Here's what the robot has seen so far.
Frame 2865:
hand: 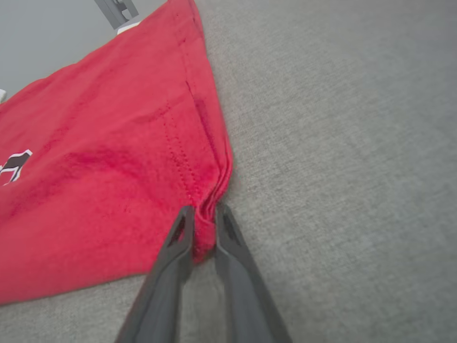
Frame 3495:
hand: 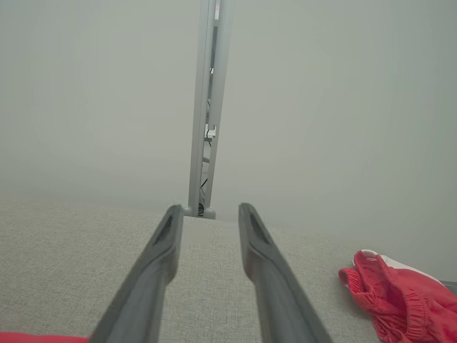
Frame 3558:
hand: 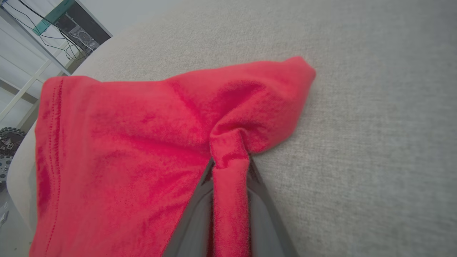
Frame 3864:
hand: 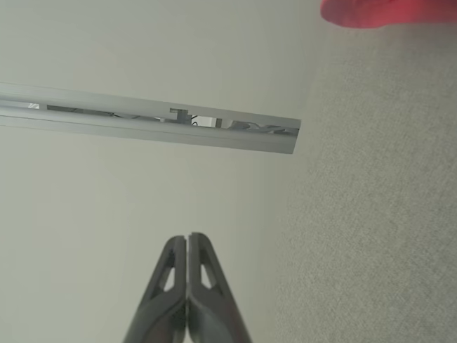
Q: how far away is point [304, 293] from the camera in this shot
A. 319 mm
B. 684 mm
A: A
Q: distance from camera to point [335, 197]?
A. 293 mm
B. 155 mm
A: A
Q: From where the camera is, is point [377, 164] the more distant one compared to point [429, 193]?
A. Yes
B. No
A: A
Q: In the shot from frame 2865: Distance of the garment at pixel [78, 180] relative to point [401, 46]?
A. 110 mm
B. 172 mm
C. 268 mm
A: B
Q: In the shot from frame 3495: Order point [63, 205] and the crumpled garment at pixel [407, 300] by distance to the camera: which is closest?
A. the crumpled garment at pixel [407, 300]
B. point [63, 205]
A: A
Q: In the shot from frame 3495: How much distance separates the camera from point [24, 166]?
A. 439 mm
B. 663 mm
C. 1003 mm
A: B
